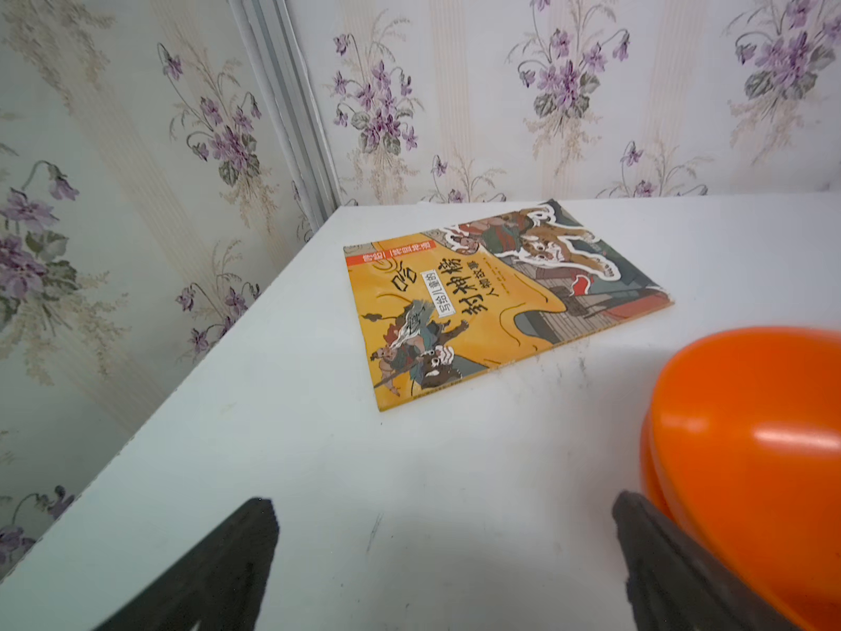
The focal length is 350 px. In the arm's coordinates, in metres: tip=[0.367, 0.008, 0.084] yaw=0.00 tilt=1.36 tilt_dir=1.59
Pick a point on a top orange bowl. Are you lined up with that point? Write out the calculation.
Top orange bowl: at (800, 437)
Where the gripper would land if lowered vertically: (467, 608)
Gap right in the picture ~ 0.144 m
Gap up in the picture ~ 0.040 m
Picture right, in the arm's axes = (cos(yaw), sin(yaw)) = (cos(0.00), sin(0.00)) = (1.000, 0.000)
Picture up, in the arm's axes = (-sin(yaw), cos(yaw)) = (0.000, 1.000)
Move = gap right * picture right + gap up * picture up = 0.144 * (1.000, 0.000) + 0.040 * (0.000, 1.000) = (0.144, 0.040) m
Target = tip + move = (0.367, 0.008) + (0.144, 0.040) = (0.511, 0.048) m
Distance to move = sqrt(0.144**2 + 0.040**2) = 0.149 m
Lined up (within 0.02 m)? 0.149 >= 0.02, so no
